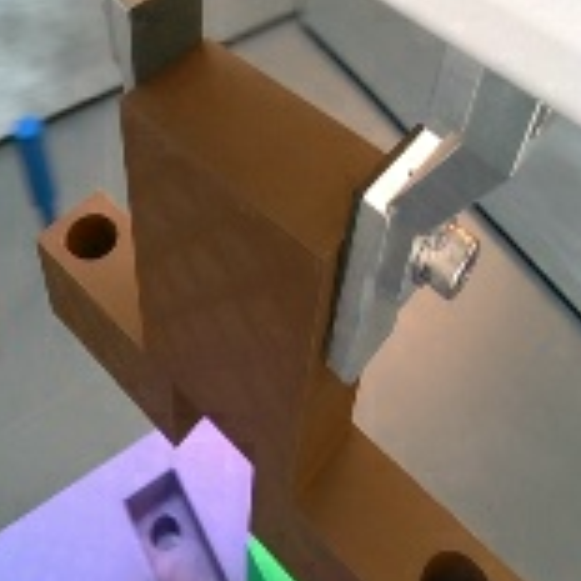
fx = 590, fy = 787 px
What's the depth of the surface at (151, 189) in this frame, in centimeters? 15.4 centimeters
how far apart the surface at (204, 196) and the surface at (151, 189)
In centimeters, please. 2.1 centimeters
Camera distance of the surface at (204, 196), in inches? 5.5 inches
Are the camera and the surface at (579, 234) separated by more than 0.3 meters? yes
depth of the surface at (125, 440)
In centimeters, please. 41.1 centimeters
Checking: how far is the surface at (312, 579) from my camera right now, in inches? 7.4 inches
